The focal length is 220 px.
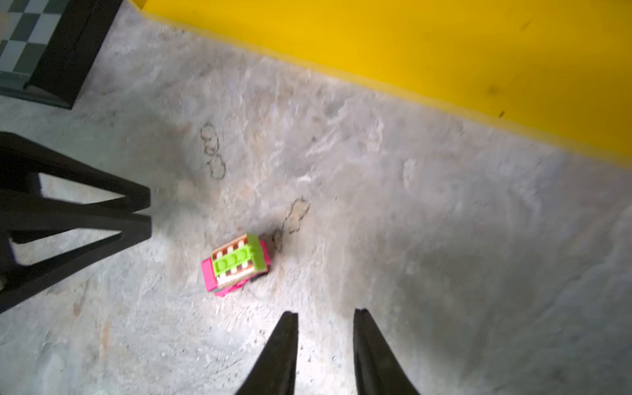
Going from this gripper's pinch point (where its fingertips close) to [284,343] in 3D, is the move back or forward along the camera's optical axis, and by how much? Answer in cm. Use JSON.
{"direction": "back", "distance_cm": 2.3}

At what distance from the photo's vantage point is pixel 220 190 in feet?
0.632

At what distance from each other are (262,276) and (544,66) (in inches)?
9.30

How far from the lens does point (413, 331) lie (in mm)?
143

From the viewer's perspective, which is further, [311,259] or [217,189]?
[217,189]

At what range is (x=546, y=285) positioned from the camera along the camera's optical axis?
0.133m

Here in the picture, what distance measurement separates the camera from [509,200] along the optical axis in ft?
0.476

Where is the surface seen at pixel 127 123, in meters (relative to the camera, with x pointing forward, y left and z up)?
(0.232, 0.204, 0.070)

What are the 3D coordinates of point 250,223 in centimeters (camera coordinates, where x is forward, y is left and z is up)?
(18.1, 5.7, -2.2)

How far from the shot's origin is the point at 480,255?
143 mm

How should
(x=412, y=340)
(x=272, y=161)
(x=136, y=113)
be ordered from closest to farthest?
(x=412, y=340)
(x=272, y=161)
(x=136, y=113)

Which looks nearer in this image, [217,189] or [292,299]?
[292,299]

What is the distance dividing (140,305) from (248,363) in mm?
107

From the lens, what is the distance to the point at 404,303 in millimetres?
147

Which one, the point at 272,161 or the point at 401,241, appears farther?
the point at 272,161

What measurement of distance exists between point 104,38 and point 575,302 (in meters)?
0.499

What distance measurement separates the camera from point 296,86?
0.642 ft

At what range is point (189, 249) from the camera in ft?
0.617

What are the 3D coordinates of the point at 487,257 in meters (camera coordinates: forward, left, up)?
(0.142, -0.107, -0.037)

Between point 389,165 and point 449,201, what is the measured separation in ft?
0.152

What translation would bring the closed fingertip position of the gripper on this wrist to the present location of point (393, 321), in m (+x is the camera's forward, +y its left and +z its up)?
(0.051, -0.047, -0.027)

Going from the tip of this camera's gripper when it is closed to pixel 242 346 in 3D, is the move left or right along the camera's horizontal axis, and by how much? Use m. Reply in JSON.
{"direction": "left", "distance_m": 0.059}

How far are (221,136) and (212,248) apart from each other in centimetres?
9.3

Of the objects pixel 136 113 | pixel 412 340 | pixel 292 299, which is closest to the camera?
pixel 412 340

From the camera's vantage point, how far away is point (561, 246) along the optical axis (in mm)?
135

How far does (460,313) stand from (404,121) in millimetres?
127

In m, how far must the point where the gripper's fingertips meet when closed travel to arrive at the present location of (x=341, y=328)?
0.068
